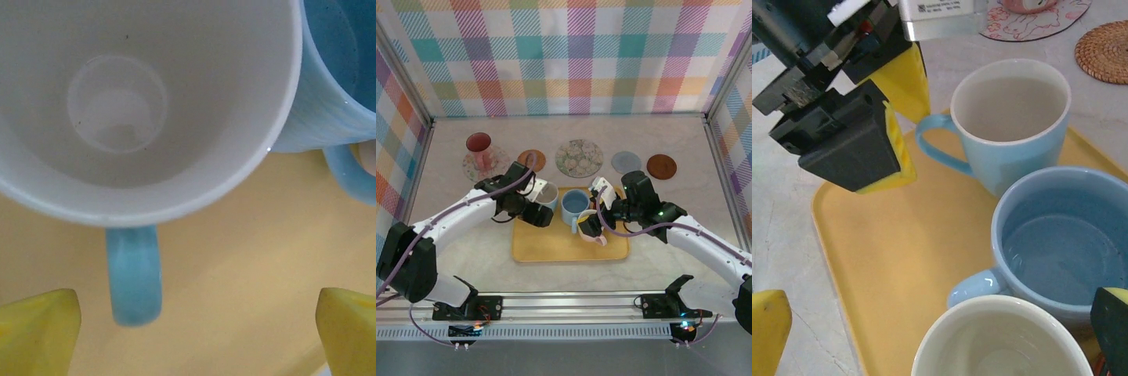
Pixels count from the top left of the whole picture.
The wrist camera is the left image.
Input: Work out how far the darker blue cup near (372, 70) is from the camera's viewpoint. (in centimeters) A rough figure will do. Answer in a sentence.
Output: The camera sees the darker blue cup near (372, 70) at a depth of 17 centimeters.
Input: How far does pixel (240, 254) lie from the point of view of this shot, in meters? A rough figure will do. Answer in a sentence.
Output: The depth of pixel (240, 254) is 0.18 meters.
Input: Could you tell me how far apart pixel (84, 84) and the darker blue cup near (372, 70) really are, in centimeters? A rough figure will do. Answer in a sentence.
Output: The vector from pixel (84, 84) to the darker blue cup near (372, 70) has a length of 15 centimeters.
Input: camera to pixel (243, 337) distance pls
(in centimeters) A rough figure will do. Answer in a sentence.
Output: The range from the camera to pixel (243, 337) is 19 centimeters.
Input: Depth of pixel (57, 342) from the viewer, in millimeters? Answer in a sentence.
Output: In camera coordinates, pixel (57, 342) has a depth of 80 millimeters.
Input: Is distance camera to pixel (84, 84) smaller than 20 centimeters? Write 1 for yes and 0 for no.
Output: 1
